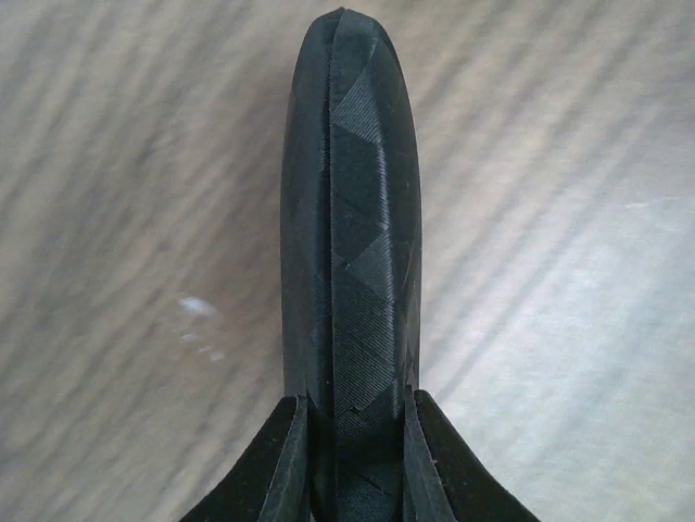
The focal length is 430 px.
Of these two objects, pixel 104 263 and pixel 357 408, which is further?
pixel 104 263

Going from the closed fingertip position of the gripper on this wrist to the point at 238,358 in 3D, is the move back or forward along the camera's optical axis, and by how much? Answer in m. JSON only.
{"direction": "forward", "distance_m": 0.047}

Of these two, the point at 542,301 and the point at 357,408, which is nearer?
the point at 357,408

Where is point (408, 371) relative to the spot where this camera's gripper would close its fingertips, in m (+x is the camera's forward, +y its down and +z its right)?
(-0.005, -0.012, 0.012)

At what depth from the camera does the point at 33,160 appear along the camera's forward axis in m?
0.139

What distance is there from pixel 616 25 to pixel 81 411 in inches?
8.41

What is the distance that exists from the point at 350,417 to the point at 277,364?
0.067 meters

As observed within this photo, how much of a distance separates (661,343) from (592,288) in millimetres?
29

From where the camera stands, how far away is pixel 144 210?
0.139m

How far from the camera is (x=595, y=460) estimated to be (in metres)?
0.140

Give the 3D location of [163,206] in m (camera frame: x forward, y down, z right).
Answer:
(0.138, -0.019, -0.061)

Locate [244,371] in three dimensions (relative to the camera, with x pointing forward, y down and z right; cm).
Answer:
(14.2, 3.6, -3.6)

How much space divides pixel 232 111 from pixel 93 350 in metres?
0.093

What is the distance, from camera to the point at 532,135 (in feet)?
0.430

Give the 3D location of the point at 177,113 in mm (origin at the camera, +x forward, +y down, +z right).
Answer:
(135, -48, -56)

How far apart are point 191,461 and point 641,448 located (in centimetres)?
15.2

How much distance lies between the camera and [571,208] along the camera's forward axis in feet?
0.436

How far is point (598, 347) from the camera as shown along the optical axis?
137 mm

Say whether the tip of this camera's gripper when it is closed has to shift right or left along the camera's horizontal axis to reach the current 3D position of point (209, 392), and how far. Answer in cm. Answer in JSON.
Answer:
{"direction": "left", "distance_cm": 4.9}

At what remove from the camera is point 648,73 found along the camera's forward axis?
128 mm

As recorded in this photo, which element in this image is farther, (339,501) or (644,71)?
(644,71)

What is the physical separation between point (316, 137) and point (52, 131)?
0.108 meters

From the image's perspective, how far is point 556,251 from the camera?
0.134 meters

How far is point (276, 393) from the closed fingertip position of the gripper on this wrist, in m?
0.055

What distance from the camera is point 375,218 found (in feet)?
0.260
